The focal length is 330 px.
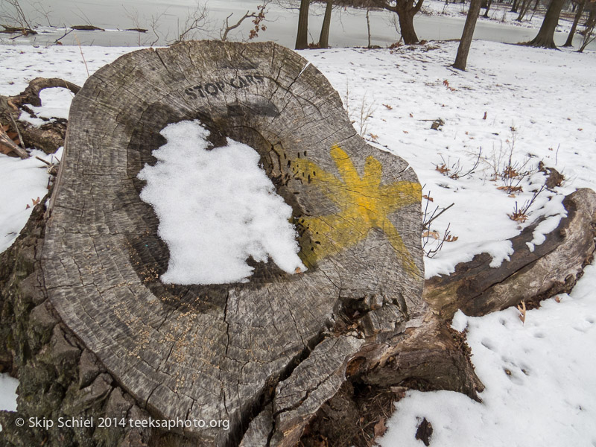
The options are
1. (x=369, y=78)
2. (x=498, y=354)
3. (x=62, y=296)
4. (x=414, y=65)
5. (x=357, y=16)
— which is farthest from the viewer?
(x=357, y=16)

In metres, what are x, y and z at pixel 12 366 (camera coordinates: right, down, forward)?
(-1.25, 0.63, 1.45)

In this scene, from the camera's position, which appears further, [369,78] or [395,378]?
[369,78]

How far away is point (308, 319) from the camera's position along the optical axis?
4.17ft

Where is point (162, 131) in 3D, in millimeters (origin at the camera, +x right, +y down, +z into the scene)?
(-605, -412, 1480)

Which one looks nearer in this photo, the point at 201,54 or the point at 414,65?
the point at 201,54

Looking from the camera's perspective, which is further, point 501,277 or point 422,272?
point 501,277

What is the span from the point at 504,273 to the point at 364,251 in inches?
49.2

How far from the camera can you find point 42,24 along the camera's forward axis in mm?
11047

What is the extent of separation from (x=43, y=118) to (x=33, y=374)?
2.89m

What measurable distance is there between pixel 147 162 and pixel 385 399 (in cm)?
165

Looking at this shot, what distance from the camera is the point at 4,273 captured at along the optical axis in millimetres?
1473

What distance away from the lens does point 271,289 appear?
1291 mm

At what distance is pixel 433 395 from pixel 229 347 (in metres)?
1.30

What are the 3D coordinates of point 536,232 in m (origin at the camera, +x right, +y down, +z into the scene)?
(1.76, 0.07, 2.44)

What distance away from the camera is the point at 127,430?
3.11 feet

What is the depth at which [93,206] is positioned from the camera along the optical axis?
48.6 inches

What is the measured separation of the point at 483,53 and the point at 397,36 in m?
6.98

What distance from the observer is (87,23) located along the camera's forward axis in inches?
473

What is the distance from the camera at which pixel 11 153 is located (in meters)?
2.84

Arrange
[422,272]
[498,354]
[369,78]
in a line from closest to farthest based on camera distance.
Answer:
[422,272], [498,354], [369,78]

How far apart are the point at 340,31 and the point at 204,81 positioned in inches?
756

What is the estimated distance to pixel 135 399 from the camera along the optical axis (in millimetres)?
974
